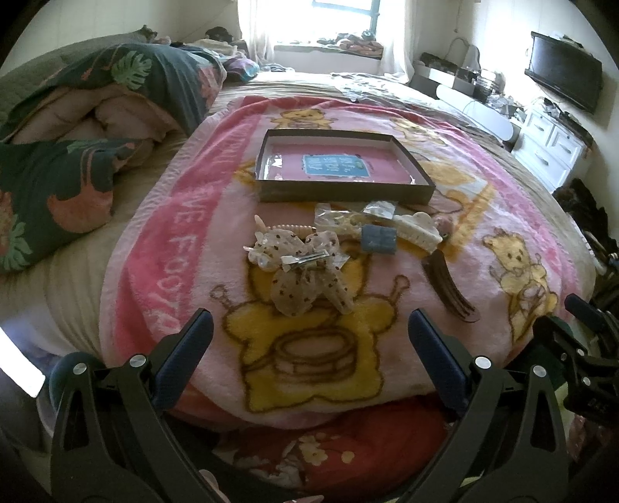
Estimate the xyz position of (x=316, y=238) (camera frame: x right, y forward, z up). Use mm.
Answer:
(8, 249, 9)

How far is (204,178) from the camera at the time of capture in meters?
0.406

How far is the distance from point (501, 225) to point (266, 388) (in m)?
0.503

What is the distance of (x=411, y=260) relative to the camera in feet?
0.943

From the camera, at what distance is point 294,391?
20.8 centimetres

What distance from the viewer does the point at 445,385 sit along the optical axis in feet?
0.224

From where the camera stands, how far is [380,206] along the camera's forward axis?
0.323 m

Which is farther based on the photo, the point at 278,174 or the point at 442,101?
the point at 442,101

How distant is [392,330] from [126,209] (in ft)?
1.597

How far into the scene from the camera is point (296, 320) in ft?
0.762

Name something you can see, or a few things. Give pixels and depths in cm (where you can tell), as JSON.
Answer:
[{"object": "folded floral quilt", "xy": [77, 155]}, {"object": "blue square", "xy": [379, 240], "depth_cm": 27.4}, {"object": "dotted bow clip", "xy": [306, 271], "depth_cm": 22.0}, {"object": "shallow dark box", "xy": [344, 194], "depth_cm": 35.9}, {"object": "brown comb clip", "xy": [449, 288], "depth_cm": 25.6}]

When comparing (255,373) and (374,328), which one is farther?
(374,328)

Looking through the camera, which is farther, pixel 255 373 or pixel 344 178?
pixel 344 178

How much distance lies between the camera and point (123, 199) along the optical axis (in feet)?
1.235

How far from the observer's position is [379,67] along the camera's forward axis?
225.7 centimetres

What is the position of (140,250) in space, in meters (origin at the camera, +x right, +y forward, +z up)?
(-0.236, 0.273, -0.005)

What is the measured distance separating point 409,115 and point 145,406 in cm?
100.7
